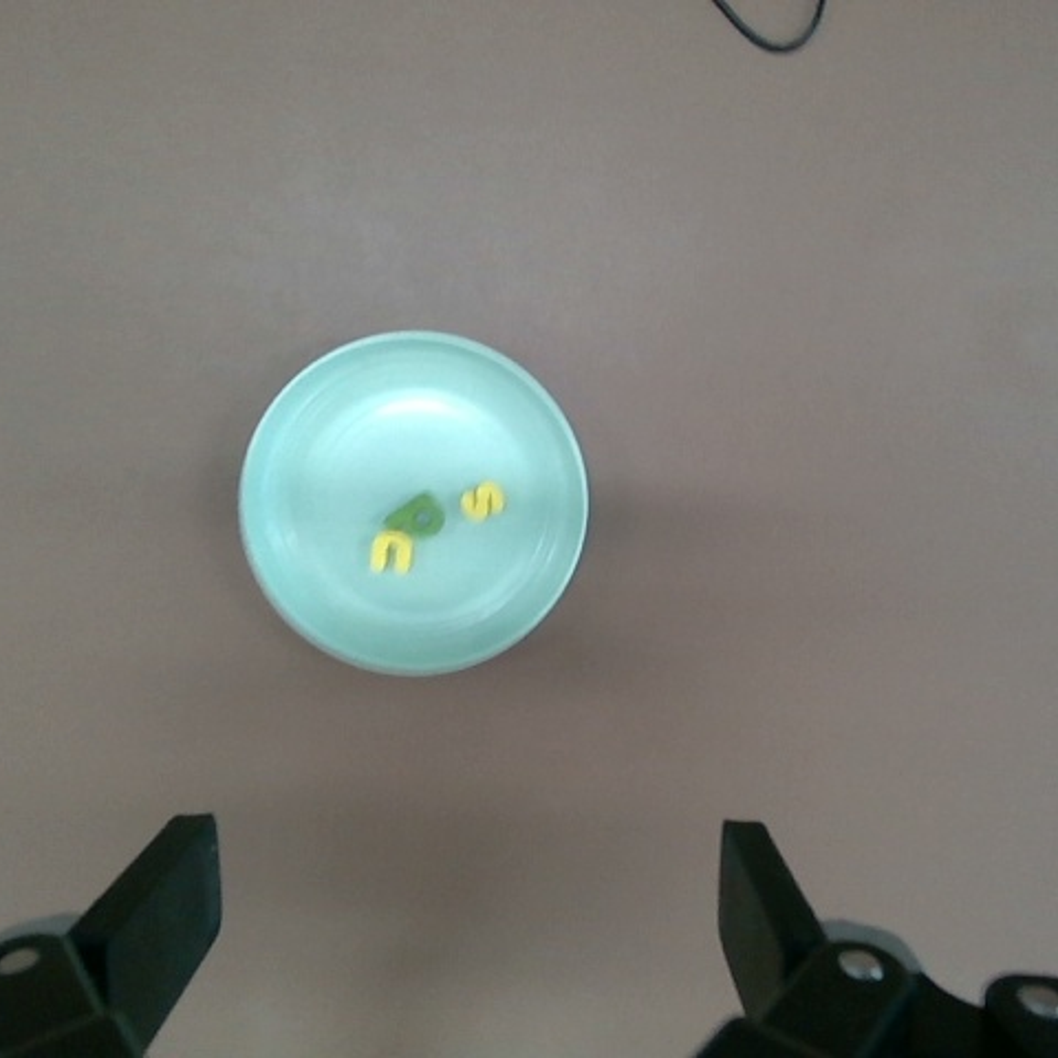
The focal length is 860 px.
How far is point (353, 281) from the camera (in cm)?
48.9
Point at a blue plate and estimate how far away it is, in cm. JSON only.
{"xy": [413, 483], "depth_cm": 51.1}
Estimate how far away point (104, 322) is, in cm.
48.1
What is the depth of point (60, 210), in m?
0.47
